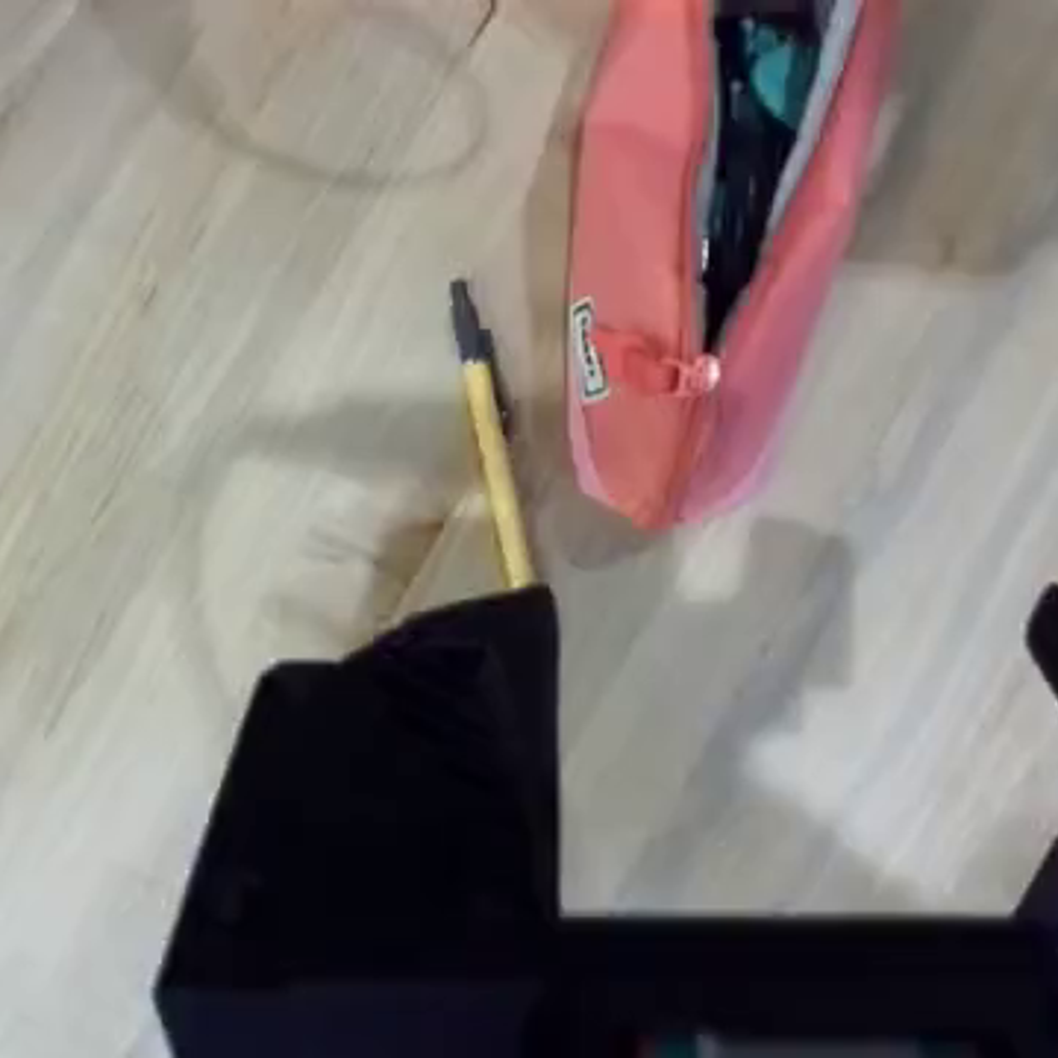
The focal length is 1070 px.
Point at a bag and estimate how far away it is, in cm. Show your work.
Position in the image: (733, 177)
Opposite edges: (573, 229), (831, 275)
Apparent size = √((831 - 573)² + (275 - 229)²) = 262 px
Actual size ≈ 9.3 cm
Depth = focal length × actual size / apparent size = 1070 × 9.3 / 262 = 38.0 cm
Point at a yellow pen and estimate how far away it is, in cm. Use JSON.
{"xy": [474, 336], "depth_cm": 42.4}
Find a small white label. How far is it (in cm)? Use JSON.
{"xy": [592, 368], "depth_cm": 39.4}
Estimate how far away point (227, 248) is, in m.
0.425
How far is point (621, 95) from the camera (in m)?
0.369
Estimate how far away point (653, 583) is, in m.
0.438
